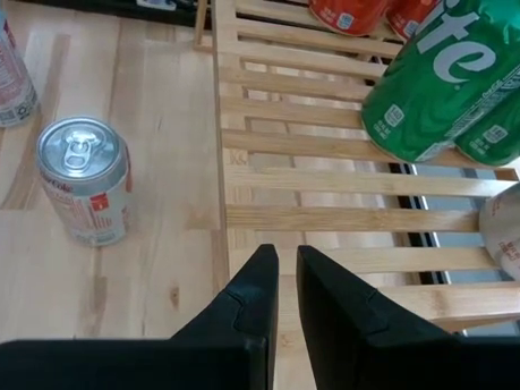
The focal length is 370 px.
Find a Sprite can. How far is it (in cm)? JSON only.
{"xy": [484, 43], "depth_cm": 17.4}
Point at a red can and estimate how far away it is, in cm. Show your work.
Location: (350, 17)
Edge pixels: (318, 18), (381, 18)
Size in the image = 381 - 318 = 63 px
Physical size ~ 5.0 cm
Distance from the camera = focal length * physical size / size in the image = 370 * 5.0 / 63 = 29.4 cm
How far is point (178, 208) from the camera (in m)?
0.38
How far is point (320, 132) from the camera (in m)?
0.26
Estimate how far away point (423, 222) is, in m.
0.24
